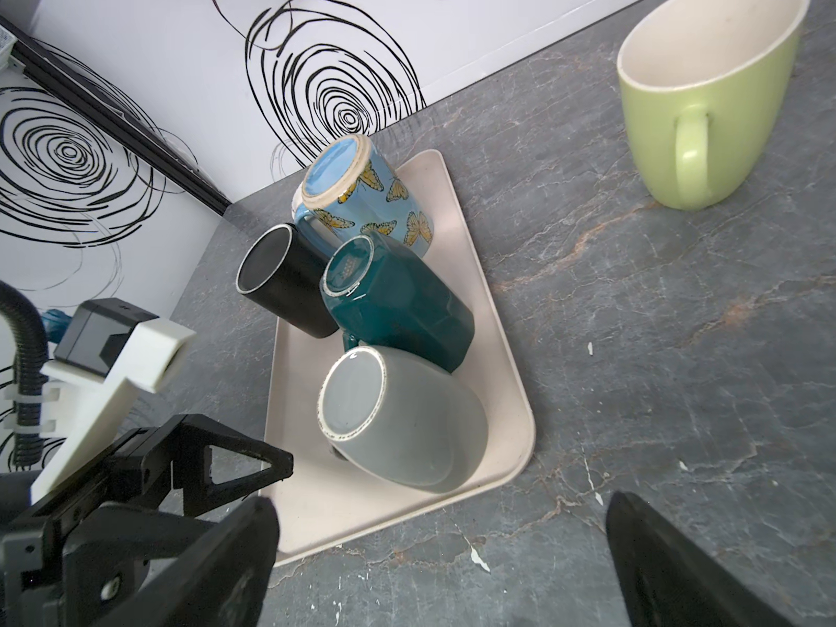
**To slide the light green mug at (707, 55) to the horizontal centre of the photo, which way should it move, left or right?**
left

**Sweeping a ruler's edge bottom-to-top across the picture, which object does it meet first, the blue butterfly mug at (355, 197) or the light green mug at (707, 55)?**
the blue butterfly mug

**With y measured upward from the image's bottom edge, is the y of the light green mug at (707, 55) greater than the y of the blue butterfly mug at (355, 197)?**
yes

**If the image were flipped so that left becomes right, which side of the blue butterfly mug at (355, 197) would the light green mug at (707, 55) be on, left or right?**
left

